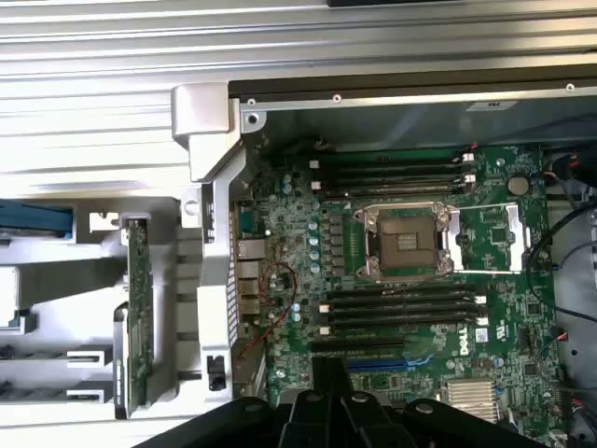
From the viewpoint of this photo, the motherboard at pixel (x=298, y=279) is 36 centimeters away.
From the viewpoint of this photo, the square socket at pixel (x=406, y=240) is 36 centimeters away.
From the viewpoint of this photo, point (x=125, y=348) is 30 centimeters away.
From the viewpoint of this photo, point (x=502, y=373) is 36 centimeters away.
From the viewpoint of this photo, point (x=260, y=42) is 39 centimeters away.
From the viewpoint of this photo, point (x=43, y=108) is 39 centimeters away.
